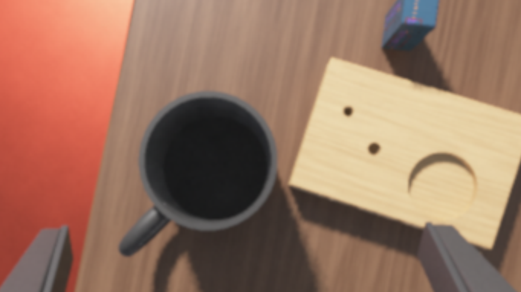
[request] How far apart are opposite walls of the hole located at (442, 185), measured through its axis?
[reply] 0.04 meters
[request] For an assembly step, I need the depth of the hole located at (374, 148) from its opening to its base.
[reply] 0.01 meters
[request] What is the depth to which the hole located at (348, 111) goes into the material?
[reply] 0.01 meters
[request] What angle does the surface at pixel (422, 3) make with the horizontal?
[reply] 0 deg
